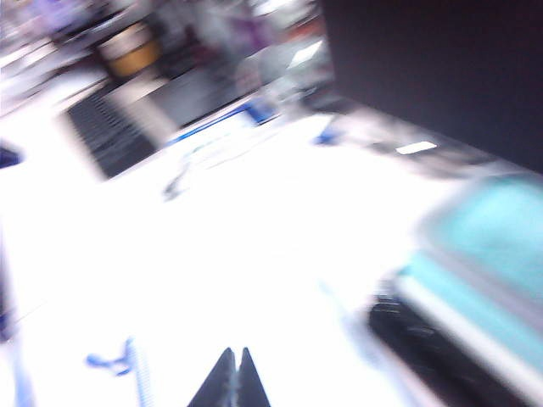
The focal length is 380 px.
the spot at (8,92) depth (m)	1.173
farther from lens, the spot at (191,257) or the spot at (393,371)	spot at (191,257)
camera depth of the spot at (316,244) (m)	0.491
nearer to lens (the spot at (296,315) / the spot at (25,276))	spot at (296,315)
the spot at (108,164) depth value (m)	0.762
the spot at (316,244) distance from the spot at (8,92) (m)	1.169
